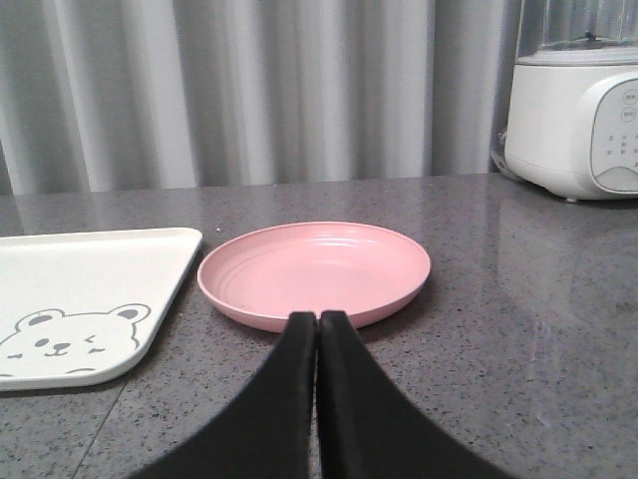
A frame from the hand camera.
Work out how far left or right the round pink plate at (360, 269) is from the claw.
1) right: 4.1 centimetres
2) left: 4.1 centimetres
1) right: 4.1 centimetres
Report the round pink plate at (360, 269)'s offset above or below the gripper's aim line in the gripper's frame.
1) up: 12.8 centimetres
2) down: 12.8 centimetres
2) down: 12.8 centimetres
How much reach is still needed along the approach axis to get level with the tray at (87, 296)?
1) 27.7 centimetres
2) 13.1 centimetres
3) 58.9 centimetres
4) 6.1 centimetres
1) 27.7 centimetres
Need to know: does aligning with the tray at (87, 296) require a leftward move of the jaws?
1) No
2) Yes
2) Yes
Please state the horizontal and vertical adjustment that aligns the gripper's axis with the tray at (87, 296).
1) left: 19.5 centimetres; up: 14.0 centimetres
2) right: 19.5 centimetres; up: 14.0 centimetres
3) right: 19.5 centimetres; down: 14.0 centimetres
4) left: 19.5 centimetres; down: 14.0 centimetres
4) left: 19.5 centimetres; down: 14.0 centimetres
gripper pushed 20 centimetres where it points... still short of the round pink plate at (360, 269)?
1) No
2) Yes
2) Yes
